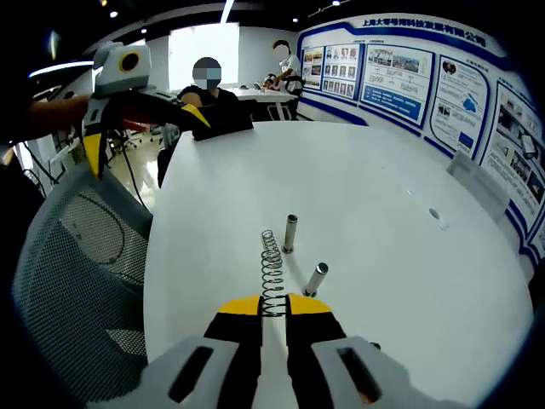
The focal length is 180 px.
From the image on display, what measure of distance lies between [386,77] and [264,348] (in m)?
2.880

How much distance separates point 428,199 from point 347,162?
0.889ft

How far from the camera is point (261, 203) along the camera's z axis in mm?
310

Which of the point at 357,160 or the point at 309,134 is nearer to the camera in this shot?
the point at 357,160

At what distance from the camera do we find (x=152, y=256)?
0.689 ft

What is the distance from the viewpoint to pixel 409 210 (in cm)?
32.5

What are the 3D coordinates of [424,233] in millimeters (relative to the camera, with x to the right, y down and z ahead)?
(306, 45, 274)

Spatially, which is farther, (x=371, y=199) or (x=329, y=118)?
(x=329, y=118)

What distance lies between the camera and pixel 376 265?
22.2 cm

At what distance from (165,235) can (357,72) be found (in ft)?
10.635

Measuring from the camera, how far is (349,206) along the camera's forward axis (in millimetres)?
318

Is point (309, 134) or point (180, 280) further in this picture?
point (309, 134)

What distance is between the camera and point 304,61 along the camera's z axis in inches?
124.93

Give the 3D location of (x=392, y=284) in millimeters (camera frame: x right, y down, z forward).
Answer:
(163, 102, 198)

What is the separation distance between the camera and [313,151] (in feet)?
1.637

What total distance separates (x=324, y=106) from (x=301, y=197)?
11.955ft

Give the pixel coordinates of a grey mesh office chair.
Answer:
(77,282)

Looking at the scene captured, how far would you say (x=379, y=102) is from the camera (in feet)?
6.258
